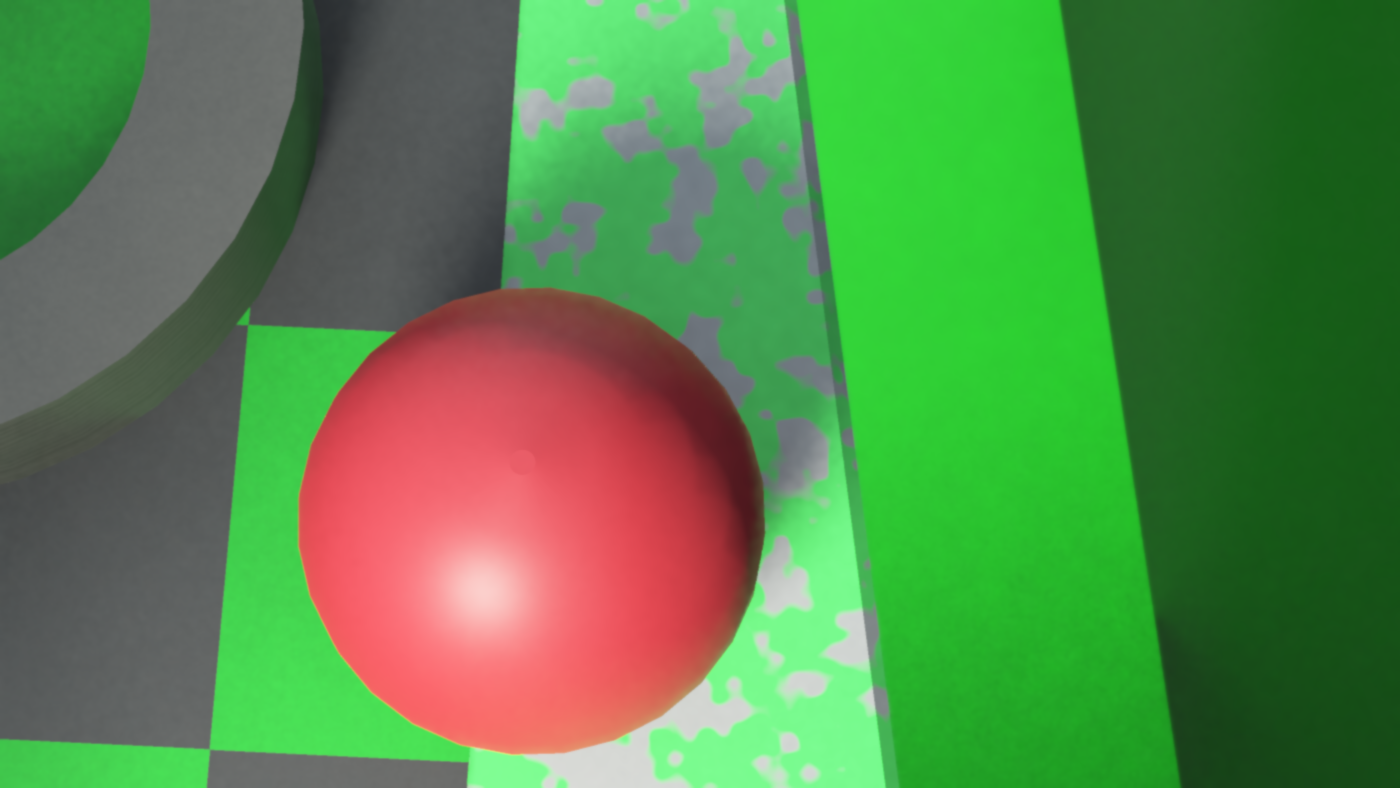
[request] Straight-line distance, the spot at pixel (x=35, y=533) to the ball near (x=532, y=521)?
[reply] Approx. 3.5 in
[request] Any idea how far the spot at pixel (x=1382, y=336) is from the spot at pixel (x=1311, y=377)?
[reply] Approx. 3.2 in
[request] Report the depth value at the ball near (x=532, y=521).
[reply] Approx. 13.7 in
[request] is the spot at pixel (x=1255, y=348) nearer to camera compared to the spot at pixel (x=834, y=46)
True or false?
[reply] True
[request] Seen from the camera, which is farther off, the spot at pixel (x=942, y=427) or the spot at pixel (x=1382, y=336)?
[reply] The spot at pixel (x=942, y=427)
[request] Can you estimate how far the spot at pixel (x=942, y=427) is from the spot at pixel (x=1255, y=348)?
[reply] Approx. 9.9 in
